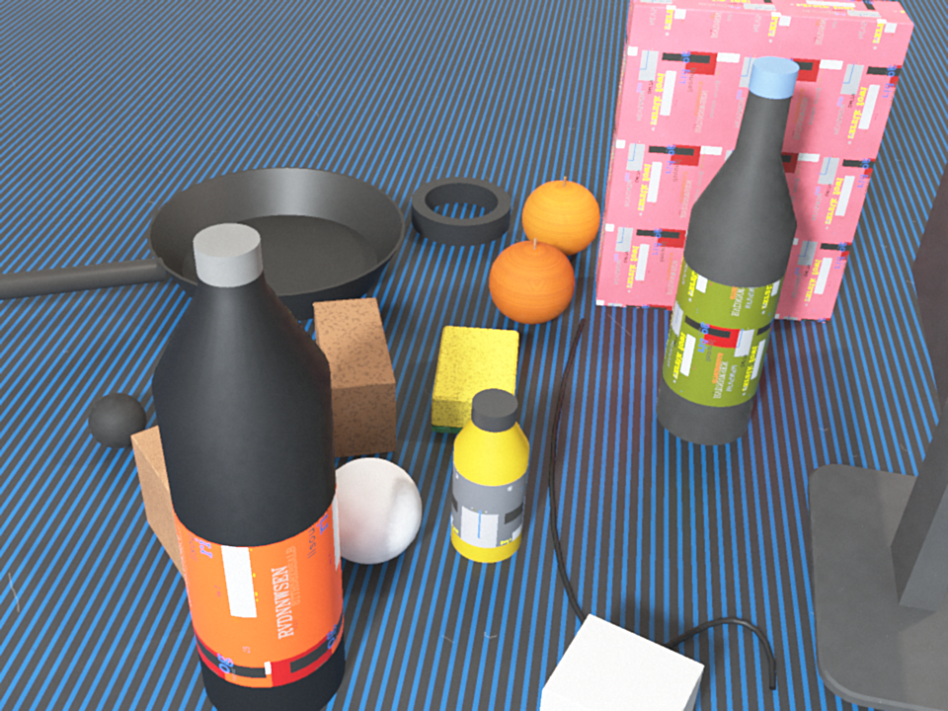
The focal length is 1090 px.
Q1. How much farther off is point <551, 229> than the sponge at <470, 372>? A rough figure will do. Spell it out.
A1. one hundred seventy-four millimetres

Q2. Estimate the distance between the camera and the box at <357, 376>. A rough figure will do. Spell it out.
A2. eight hundred fourteen millimetres

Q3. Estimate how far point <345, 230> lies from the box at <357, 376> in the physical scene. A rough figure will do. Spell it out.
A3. three hundred thirty-two millimetres

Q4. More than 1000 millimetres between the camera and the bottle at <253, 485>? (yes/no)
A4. no

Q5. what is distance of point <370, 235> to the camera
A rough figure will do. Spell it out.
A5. one thousand ninety-four millimetres

